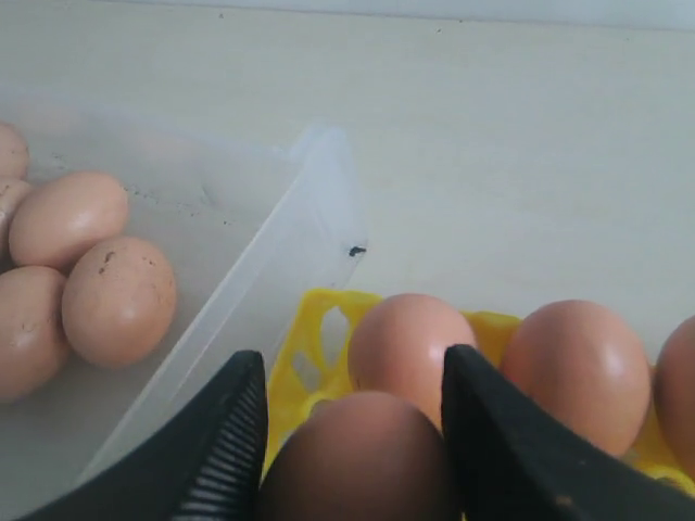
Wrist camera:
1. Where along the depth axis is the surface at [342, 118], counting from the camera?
33.1 centimetres.
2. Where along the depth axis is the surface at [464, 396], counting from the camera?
9.5 centimetres.
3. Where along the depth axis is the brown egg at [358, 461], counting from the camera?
8.1 centimetres.
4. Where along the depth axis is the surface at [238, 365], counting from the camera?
10.4 centimetres.
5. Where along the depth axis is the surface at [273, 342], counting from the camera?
23.3 centimetres.
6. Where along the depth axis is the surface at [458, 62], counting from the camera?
35.1 centimetres.
